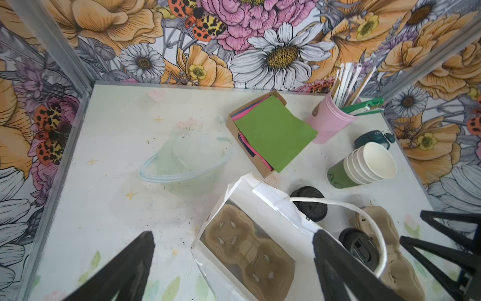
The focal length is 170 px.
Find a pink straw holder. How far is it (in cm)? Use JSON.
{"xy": [328, 119], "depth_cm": 50.7}
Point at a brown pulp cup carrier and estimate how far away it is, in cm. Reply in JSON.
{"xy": [264, 262], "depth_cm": 39.4}
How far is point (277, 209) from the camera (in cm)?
25.4
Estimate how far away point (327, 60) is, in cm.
59.7
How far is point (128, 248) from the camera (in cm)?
7.9
